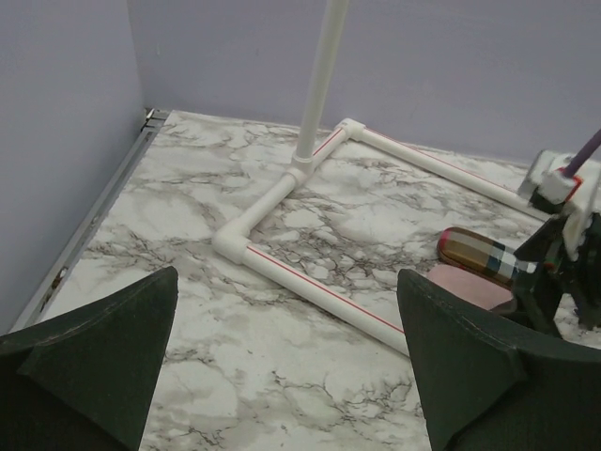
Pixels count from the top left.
Prompt: Test item: indicate whether the white pipe near (255, 258) is located left or right of the gripper.
Response: Left

Prompt: Distance between end-effector fingertips and the plaid case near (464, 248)?
Response: 42.0 cm

Prompt: How far forward must the end effector still travel before its fingertips come level with the white pipe near (255, 258)?
Response: 17.7 cm

